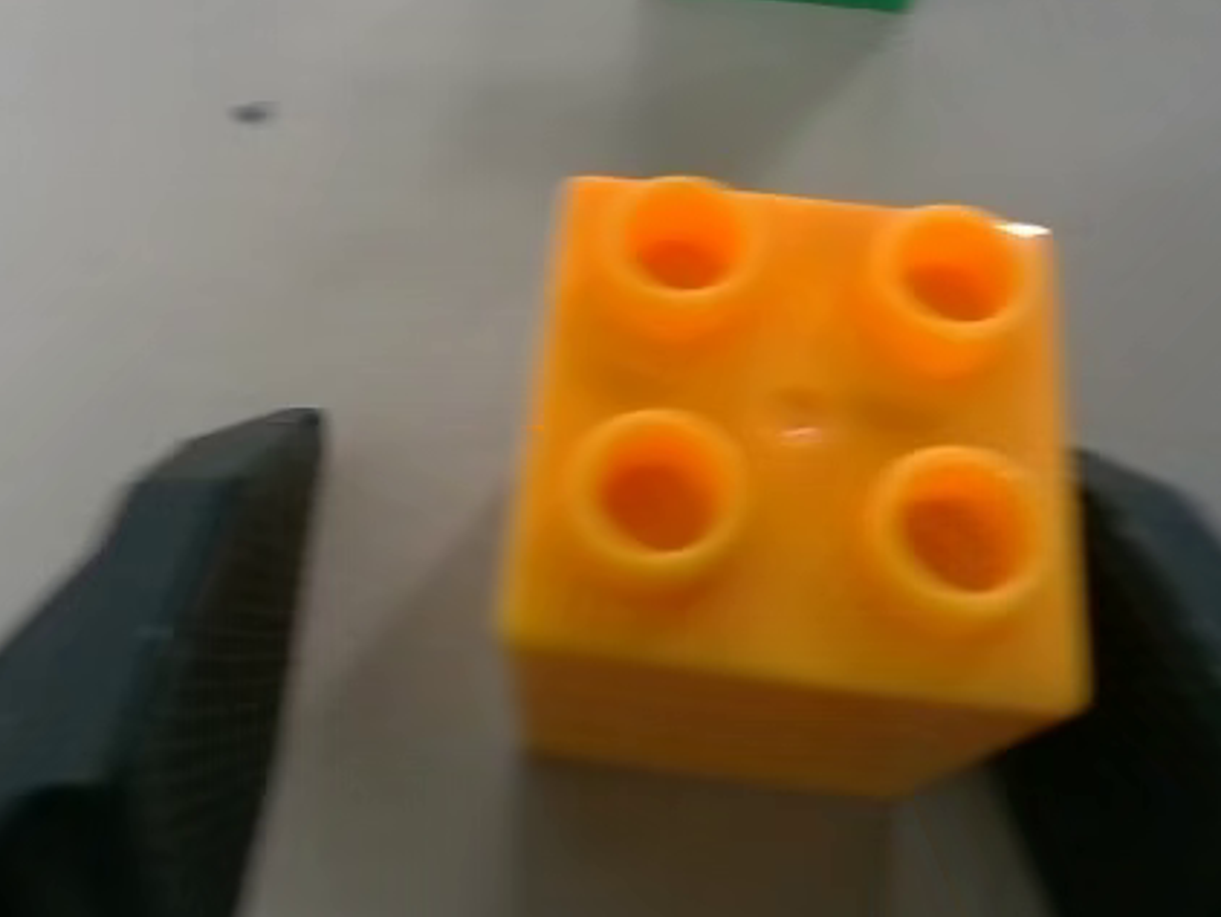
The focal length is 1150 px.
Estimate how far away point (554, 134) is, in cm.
12.5
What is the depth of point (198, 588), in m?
0.070
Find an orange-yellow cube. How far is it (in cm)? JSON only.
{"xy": [791, 551], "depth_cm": 7.2}
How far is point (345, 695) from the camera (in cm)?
9.5
